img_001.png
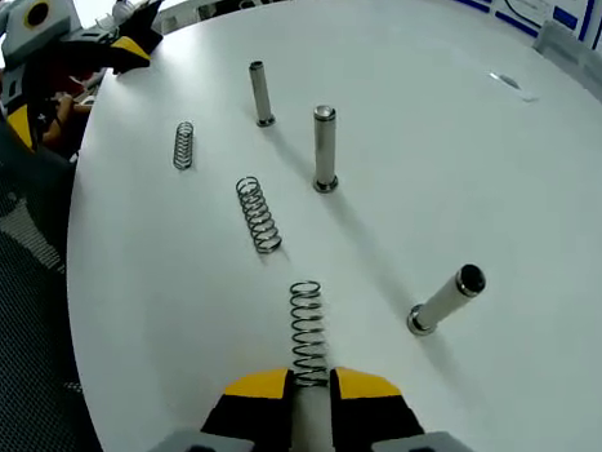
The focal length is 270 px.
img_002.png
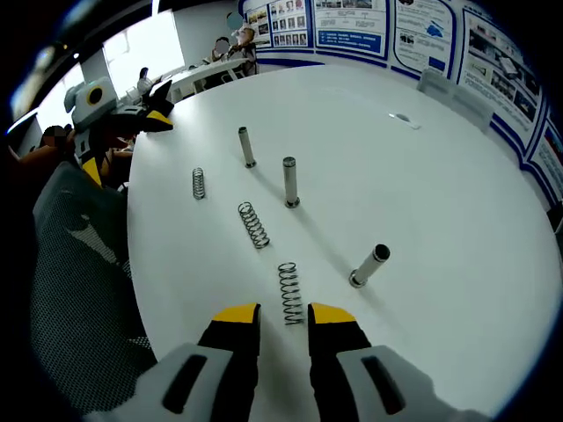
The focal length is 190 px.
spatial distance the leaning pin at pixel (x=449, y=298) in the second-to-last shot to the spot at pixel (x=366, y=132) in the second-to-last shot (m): 0.160
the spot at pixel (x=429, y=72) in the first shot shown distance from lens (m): 0.279
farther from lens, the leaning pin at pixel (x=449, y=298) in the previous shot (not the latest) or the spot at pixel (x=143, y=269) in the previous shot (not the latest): spot at pixel (x=143, y=269) in the previous shot (not the latest)
